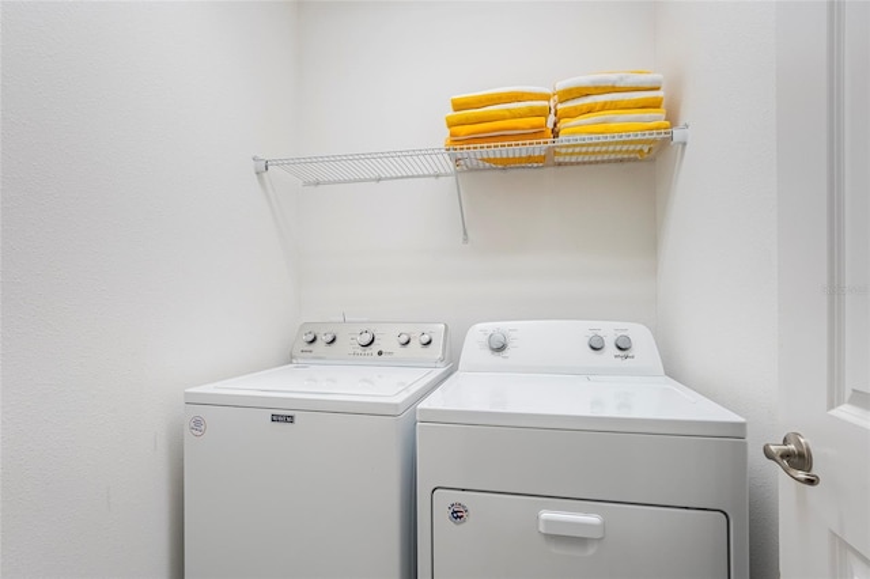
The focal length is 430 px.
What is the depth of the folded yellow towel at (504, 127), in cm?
140.7
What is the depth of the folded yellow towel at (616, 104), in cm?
135.4
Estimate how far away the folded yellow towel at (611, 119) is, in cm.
134.9
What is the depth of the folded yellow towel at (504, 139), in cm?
143.2
